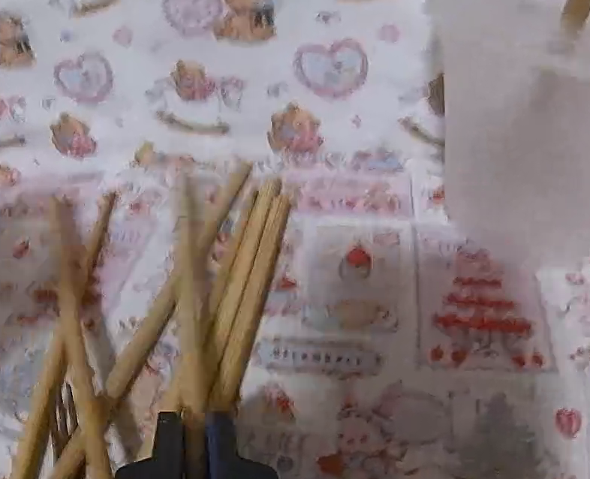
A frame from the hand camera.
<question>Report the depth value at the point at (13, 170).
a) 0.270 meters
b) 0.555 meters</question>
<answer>a</answer>
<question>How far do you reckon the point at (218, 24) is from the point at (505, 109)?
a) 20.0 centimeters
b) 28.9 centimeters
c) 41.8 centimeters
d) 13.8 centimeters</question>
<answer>d</answer>
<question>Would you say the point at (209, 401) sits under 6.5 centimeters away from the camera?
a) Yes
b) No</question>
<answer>b</answer>
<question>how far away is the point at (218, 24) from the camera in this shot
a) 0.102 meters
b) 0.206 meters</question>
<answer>b</answer>
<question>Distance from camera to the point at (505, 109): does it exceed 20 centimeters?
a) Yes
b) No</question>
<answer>b</answer>
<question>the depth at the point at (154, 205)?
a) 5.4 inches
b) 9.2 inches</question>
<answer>b</answer>
